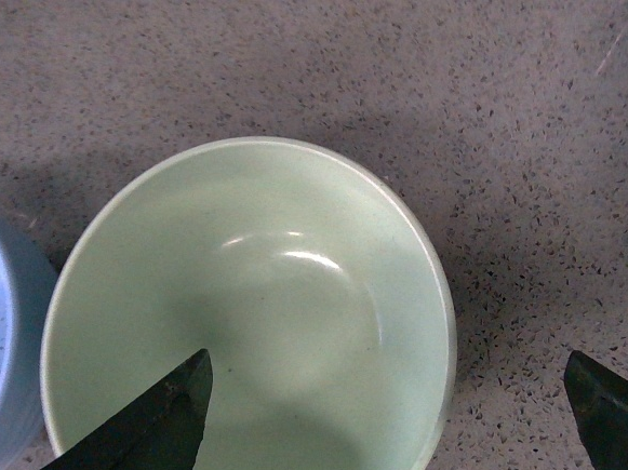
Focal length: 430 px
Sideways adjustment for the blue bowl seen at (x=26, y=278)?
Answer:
12.2 cm left.
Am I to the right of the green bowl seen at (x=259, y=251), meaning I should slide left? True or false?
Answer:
True.
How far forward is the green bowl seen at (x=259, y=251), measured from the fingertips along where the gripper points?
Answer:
8.2 cm.
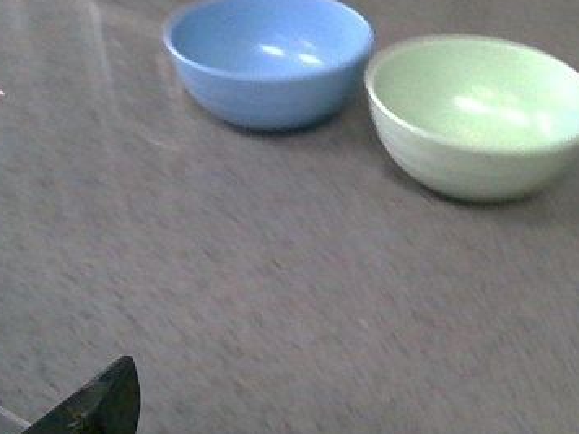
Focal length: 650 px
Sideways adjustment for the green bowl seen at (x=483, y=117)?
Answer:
8.6 cm right.
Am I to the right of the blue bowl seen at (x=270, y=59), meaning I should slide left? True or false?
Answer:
True.
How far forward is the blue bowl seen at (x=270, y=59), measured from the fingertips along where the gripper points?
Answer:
40.1 cm.
